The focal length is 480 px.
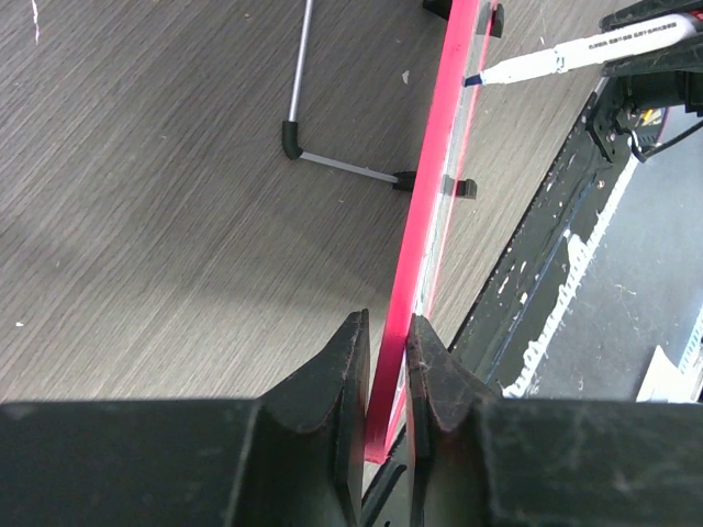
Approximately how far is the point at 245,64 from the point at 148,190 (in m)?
0.102

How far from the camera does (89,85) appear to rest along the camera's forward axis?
0.269 meters

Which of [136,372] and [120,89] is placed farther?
[136,372]

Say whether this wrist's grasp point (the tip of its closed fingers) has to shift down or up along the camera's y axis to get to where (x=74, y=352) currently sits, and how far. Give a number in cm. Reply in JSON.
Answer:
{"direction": "down", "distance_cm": 3.2}

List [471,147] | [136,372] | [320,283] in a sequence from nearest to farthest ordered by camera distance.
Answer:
[136,372]
[320,283]
[471,147]

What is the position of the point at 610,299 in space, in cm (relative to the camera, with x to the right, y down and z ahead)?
(33.1, 4.6, 57.9)

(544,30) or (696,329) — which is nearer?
(544,30)

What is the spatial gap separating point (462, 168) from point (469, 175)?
0.41 inches

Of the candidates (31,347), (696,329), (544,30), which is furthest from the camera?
(696,329)

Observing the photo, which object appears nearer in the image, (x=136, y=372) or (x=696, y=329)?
(x=136, y=372)

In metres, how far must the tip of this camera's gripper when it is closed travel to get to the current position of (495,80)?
0.096

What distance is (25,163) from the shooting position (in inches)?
10.20

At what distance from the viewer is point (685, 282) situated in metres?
0.697

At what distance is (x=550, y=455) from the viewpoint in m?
0.031

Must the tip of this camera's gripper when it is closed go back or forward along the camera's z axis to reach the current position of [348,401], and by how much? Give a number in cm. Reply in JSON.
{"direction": "back", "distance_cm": 6.0}

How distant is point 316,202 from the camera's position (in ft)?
1.149

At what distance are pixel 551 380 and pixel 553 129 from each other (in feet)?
0.923

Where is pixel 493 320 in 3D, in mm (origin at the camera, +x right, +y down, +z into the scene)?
(144, 57, 467)

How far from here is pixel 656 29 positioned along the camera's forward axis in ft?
0.511

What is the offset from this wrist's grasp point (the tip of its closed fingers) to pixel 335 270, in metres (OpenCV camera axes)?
(-0.021, -0.013, 0.216)

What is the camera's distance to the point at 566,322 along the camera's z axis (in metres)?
0.531

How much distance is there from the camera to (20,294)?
264mm

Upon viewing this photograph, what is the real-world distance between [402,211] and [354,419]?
308 mm

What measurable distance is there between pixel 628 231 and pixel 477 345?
296 mm

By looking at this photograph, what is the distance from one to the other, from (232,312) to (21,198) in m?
0.131

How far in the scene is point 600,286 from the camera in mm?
563

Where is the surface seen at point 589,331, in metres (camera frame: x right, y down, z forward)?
(0.293, 0.083, 0.559)
